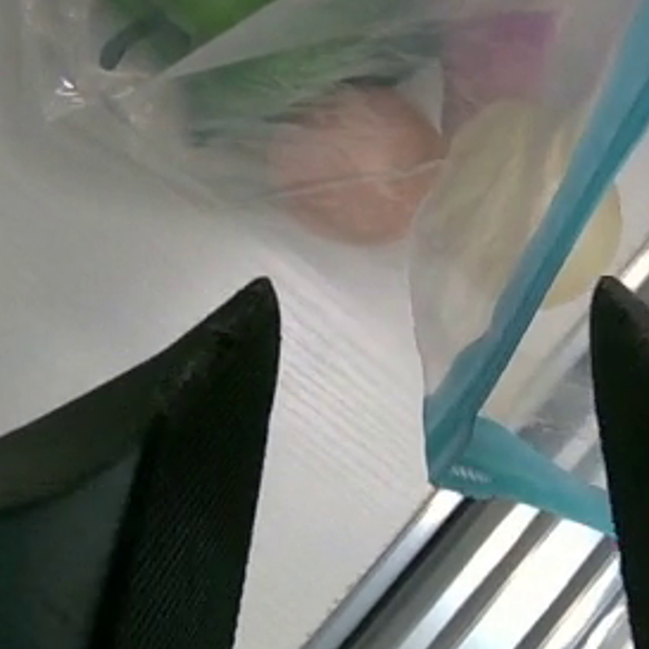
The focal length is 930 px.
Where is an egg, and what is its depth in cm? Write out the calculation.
Position in the image: (353, 162)
Edges: (282, 124), (424, 195)
Apparent span = sqrt((424 - 282)**2 + (195 - 124)**2) = 159 px
Actual span ~ 5.2 cm
Depth = focal length * actual span / apparent span = 930 * 5.2 / 159 = 30.4 cm
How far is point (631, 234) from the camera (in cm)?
35.5
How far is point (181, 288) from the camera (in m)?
0.29
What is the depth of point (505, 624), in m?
0.34
